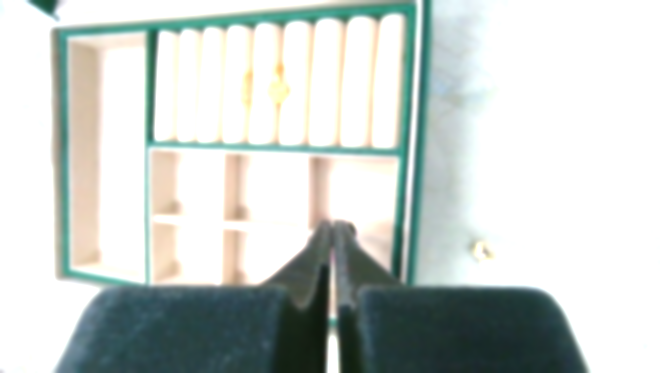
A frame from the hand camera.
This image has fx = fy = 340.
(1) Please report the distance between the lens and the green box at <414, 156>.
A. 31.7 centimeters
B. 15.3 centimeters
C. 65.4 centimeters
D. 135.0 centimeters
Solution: B
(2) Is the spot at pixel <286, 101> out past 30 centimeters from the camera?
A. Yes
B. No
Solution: B
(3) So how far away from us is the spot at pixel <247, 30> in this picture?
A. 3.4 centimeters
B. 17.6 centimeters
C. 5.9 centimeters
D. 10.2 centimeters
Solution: B
